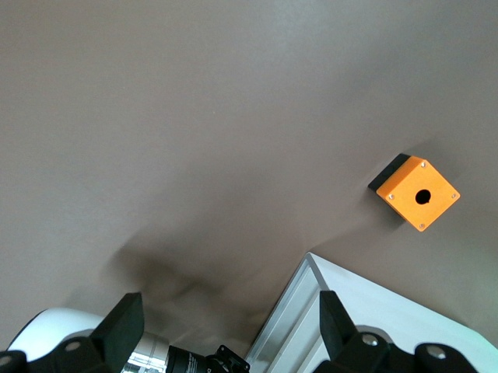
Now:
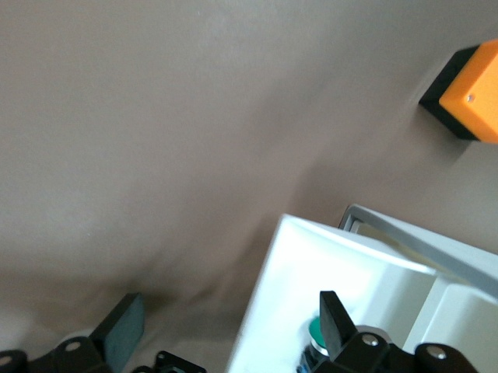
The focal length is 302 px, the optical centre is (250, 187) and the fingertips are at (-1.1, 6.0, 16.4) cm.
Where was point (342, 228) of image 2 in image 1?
[298, 270]
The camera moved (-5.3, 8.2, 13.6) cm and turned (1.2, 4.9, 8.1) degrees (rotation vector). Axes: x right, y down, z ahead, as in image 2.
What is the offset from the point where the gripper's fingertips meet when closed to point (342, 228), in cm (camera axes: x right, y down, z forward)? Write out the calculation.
Match in image 1: (298, 270)
Lens distortion: small
Corrected for the turn = (298, 270) rotated by (-1.2, -4.9, -8.1) degrees = (284, 270)
Disparity in x = 284 - 342 = -58 px
Pixels from centre = 284 - 250 = 34 px
Depth = (focal length * move right - pixels from centre * move ahead) / disparity = (302 * (-5.3) - 34 * 13.6) / (-58) = (-1600.6 - 462.4) / (-58) = -2063 / (-58) = 35.6 cm
Right of the camera = (x - centre x) * depth / focal length = (342 - 250) * 35.6 / 302 = 10.8 cm
Down from the camera = (y - centre y) * depth / focal length = (228 - 187) * 35.6 / 302 = 4.8 cm
From the fingertips = (right, down, depth) - fingertips = (10.8, 4.8, 35.6) - (-1.1, 6.0, 16.4) = (11.9, -1.2, 19.2) cm
Between the fingers? no
